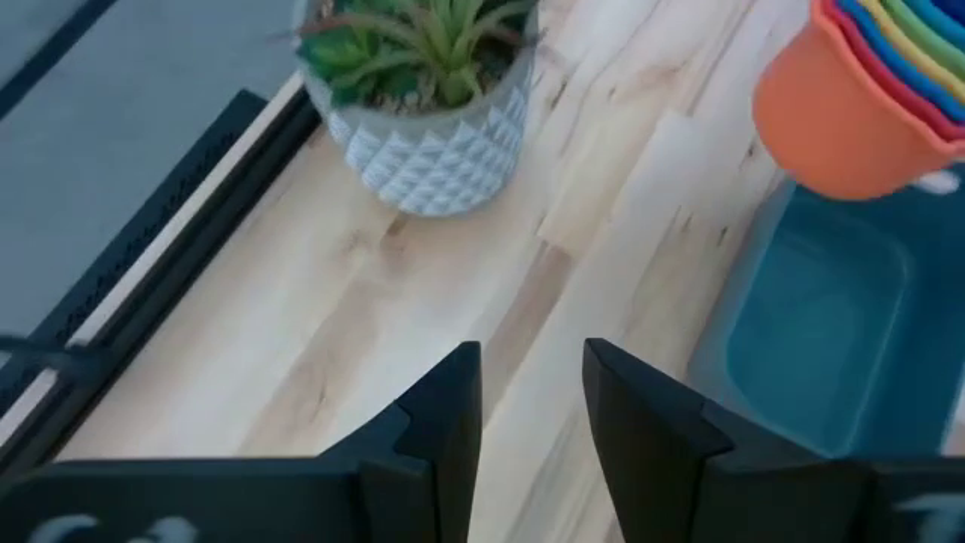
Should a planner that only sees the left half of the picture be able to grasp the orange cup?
no
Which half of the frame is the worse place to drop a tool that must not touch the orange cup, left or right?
right
